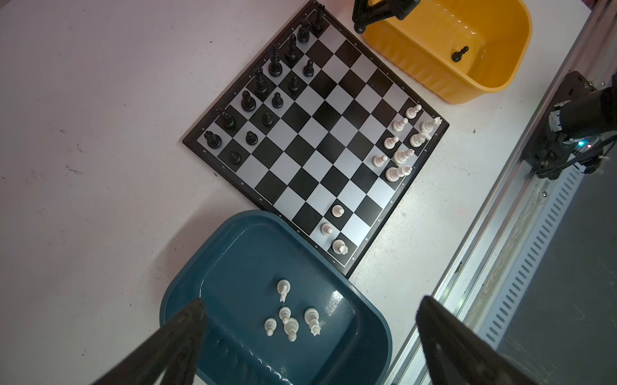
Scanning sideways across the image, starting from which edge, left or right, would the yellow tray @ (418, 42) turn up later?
left
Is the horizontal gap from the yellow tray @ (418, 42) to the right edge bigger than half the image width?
no
